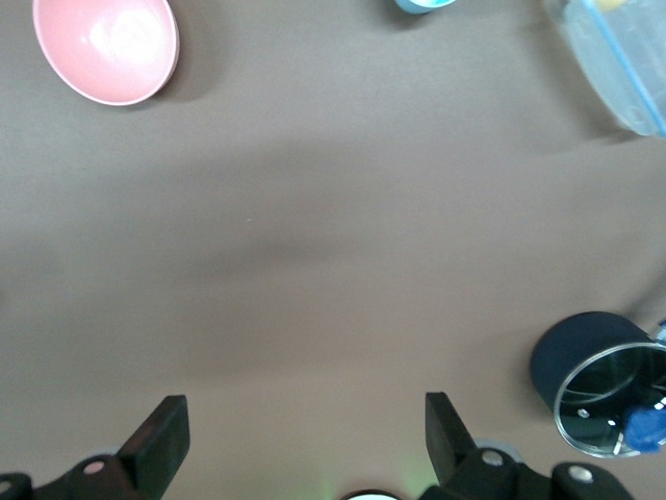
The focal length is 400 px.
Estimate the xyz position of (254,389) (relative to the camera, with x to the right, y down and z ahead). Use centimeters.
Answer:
(-11.9, 20.2, 59.1)

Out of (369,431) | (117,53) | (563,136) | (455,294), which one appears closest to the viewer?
(117,53)

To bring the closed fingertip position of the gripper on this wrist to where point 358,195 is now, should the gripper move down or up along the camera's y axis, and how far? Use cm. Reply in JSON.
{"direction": "up", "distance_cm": 12.8}

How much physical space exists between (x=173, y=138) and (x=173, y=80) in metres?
0.063

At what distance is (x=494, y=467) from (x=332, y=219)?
1.363 ft

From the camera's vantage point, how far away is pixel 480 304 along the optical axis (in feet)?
1.768

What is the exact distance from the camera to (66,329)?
1.842ft

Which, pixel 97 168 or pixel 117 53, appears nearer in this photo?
pixel 117 53

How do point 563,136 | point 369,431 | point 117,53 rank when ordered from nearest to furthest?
point 117,53 < point 563,136 < point 369,431

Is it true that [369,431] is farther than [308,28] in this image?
Yes

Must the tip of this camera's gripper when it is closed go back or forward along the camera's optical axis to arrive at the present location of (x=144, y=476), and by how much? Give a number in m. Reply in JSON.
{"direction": "back", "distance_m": 0.049}

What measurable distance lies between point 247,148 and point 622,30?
39.0cm

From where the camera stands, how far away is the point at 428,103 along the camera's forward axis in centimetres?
45.4

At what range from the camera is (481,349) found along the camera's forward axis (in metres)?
0.563

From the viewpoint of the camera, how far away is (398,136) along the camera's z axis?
1.533 feet

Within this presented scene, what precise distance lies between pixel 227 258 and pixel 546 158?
410 mm

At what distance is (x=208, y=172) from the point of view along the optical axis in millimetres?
484

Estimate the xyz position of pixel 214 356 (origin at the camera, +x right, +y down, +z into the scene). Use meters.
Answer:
(-0.172, 0.150, 0.574)

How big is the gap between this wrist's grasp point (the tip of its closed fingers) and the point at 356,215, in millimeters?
354

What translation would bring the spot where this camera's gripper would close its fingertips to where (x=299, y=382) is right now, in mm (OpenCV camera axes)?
(-42, 131, 423)

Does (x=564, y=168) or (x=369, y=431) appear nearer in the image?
(x=564, y=168)

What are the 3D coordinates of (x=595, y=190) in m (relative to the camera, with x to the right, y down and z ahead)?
(0.315, -0.075, 0.484)

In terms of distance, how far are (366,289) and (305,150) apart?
0.194 metres

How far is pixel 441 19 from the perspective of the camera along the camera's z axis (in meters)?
0.426

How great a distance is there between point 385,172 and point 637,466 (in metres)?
0.618

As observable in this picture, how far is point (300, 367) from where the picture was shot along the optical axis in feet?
1.894

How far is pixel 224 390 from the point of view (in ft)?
1.945
